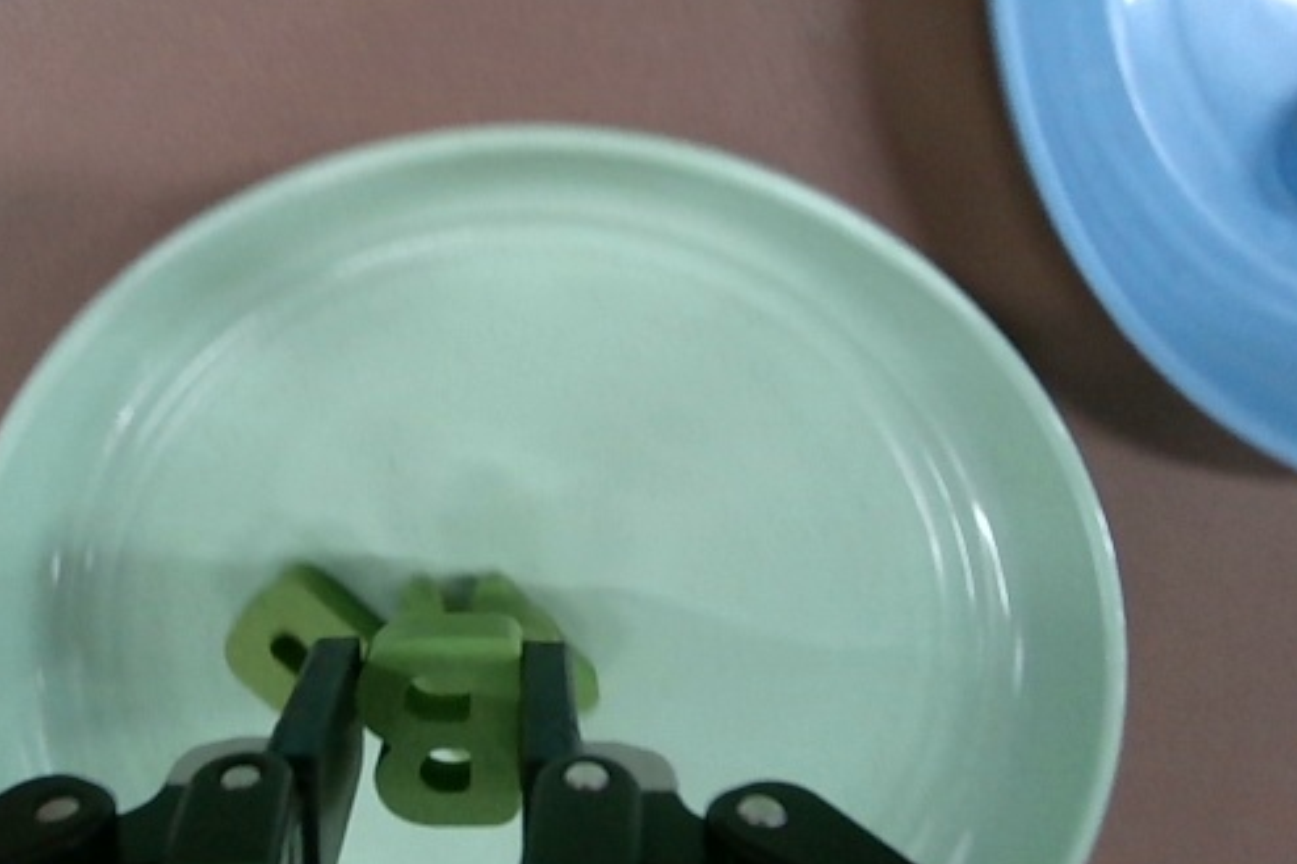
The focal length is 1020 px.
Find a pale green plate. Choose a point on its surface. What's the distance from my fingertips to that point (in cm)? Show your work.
Where the fingertips would meet: pixel (438, 737), depth ≈ 16.4 cm
Pale green plate: pixel (613, 368), depth ≈ 17.9 cm
Forward = object depth - fingertip depth = 17.9 - 16.4 = 1.5 cm
Right of the fingertips ≈ 3.0 cm
Down from the fingertips ≈ -5.9 cm
Distance = √(forward² + right² + down²) = √(1.5² + 3.0² + (-5.9)²) = 6.8 cm
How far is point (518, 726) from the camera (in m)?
0.147
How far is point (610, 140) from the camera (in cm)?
14.6
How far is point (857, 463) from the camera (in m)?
0.181
